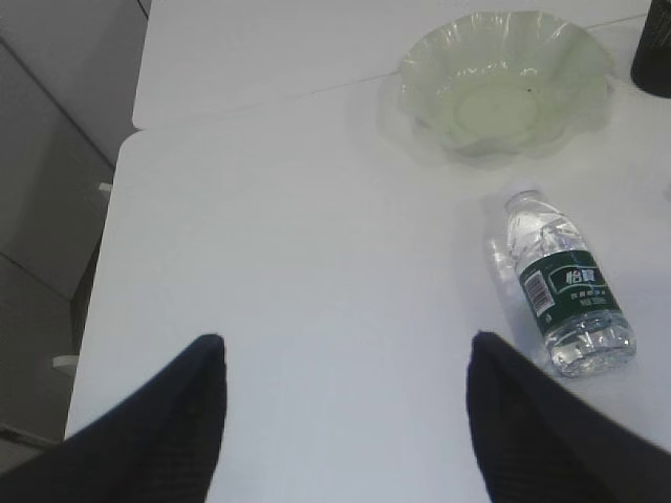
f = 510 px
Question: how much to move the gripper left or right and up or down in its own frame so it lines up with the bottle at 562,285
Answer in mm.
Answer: It's 168mm right and 105mm down in the gripper's frame.

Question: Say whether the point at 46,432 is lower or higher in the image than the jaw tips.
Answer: In the image, the point at 46,432 appears lower than the jaw tips.

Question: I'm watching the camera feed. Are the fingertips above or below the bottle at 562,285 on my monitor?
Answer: The fingertips appear below the bottle at 562,285 in the picture.

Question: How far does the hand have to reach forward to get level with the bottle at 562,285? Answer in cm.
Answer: That'd be 25.4cm.

